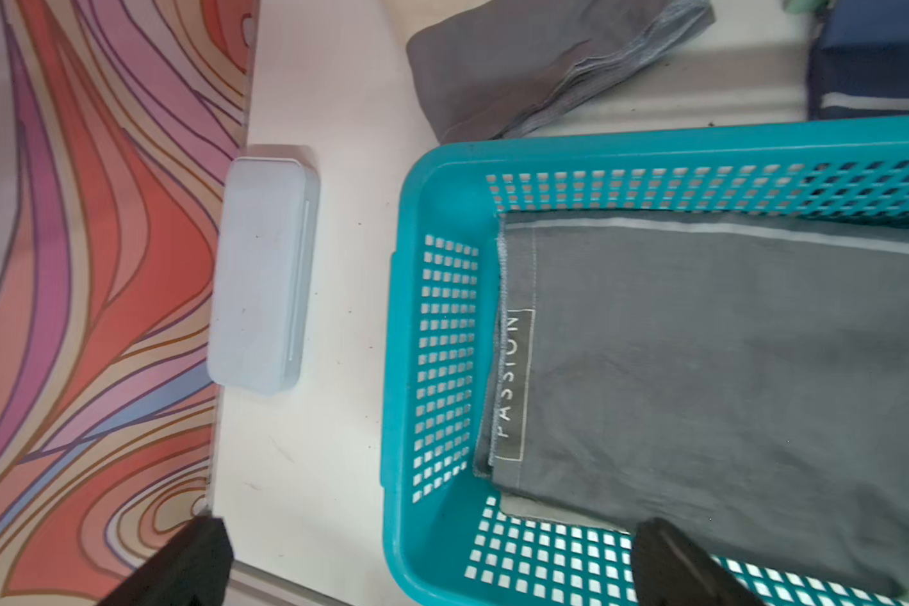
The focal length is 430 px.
- Sideways adjustment for the basket @ column 676, row 141, in cm? A rough figure will do.
- About 13 centimeters to the right.
- How far forward is the basket @ column 676, row 141, measured from the fingertips along where the gripper points, in cm? A rough figure will do.
- I'd say 17 centimeters.
- how far do the fingers have to go forward to get to the folded pillowcase @ column 744, row 388
(Unit: cm) A rough figure will do.
- 16 centimeters along the approach axis.
- How much do the fingers need to go left or right to get in line with the folded pillowcase @ column 744, row 388, in cm? A rough figure will do.
- 21 centimeters to the right, roughly.
- In the picture from the camera on the wrist, what's the up/down difference between the basket @ column 676, row 141 and the gripper's direction line, in cm? A rough figure will do.
- Should be 6 centimeters up.
